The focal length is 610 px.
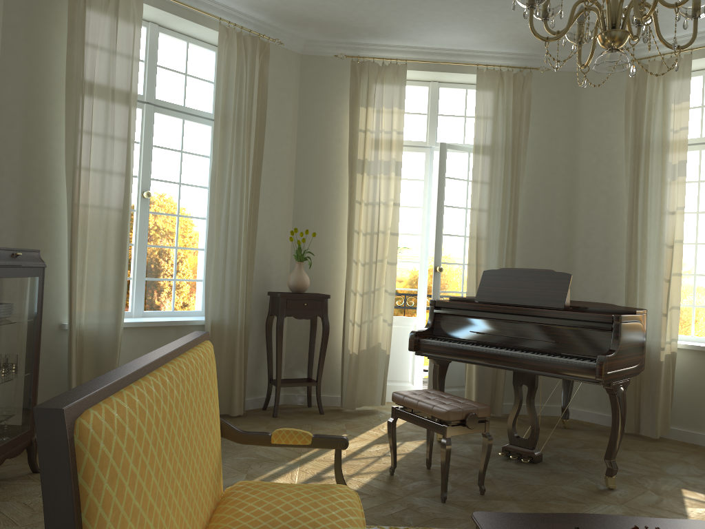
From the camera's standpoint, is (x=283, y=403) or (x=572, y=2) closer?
(x=572, y=2)

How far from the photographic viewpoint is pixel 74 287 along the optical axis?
170 inches

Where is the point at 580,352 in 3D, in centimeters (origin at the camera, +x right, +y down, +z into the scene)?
(152, 59, 407)

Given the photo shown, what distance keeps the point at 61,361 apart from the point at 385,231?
307 cm

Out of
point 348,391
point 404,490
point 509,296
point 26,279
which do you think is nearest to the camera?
point 26,279

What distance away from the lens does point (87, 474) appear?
1088mm

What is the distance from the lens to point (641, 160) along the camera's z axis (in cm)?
560

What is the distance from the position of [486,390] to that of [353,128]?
2865mm

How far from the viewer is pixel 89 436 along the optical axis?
111 cm

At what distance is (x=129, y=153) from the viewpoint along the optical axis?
456cm

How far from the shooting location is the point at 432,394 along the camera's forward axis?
406 cm

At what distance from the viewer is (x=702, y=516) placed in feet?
11.9

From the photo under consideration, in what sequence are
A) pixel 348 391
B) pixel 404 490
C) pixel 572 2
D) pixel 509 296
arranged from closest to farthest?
pixel 404 490
pixel 509 296
pixel 572 2
pixel 348 391

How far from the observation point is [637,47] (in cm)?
572

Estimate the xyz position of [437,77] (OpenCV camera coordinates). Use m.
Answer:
(0.88, -1.94, 6.32)

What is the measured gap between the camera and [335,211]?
6.10 metres

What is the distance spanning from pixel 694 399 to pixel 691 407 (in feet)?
0.24

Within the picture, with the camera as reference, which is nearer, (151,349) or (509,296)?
(509,296)

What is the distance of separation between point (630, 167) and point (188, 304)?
13.9ft

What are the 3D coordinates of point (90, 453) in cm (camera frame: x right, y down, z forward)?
(-47, 34, 110)

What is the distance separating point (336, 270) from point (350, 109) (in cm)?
158

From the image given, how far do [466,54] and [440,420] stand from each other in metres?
3.89

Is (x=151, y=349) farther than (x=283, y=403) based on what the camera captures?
No
